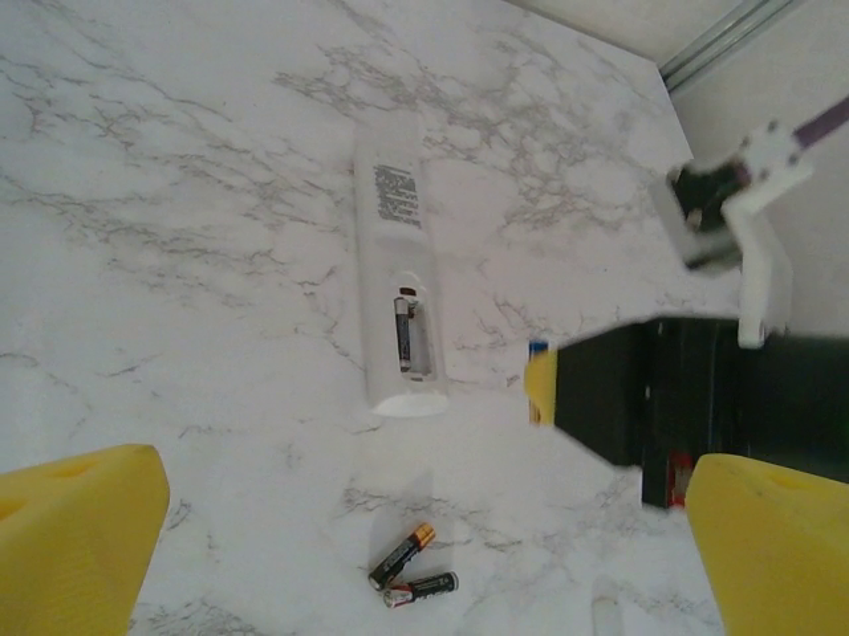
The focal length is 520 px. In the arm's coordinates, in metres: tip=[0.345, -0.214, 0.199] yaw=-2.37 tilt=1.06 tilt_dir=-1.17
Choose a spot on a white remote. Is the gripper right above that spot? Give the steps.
White remote: at (397, 224)
Going straight down, the gripper lands at: (209, 520)
Gap right in the image: about 0.080 m
Gap up in the image: about 0.181 m
Image right, in the arm's axes = (cos(yaw), sin(yaw)) = (cos(-2.37), sin(-2.37)) = (-0.717, -0.697)
Image up, in the arm's axes = (-sin(yaw), cos(yaw)) = (0.697, -0.717)
Move = gap right * image right + gap up * image up = 0.080 * (-0.717, -0.697) + 0.181 * (0.697, -0.717) = (0.069, -0.186) m
Goal = tip + move = (0.345, -0.214) + (0.069, -0.186) = (0.414, -0.400) m
Length of the move = sqrt(0.069^2 + (-0.186)^2) = 0.198 m
Lined up (within 0.02 m)? 0.198 >= 0.02, so no
